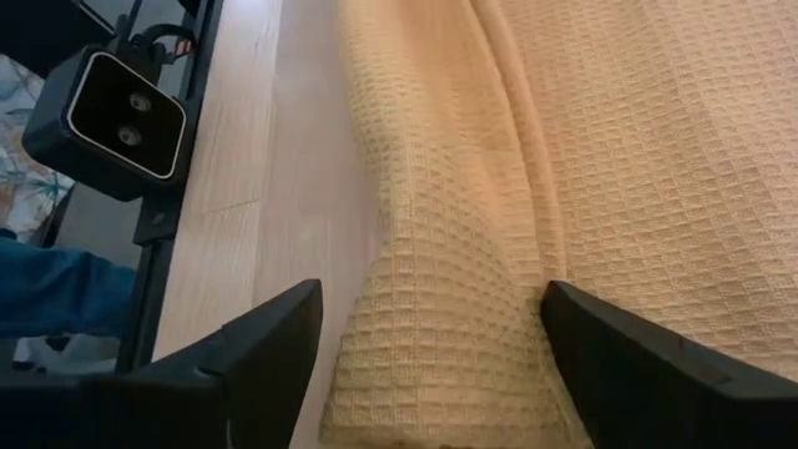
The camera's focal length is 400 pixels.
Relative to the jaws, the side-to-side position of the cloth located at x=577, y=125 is 46 mm to the right.
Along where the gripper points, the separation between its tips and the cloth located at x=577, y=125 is 36 mm.
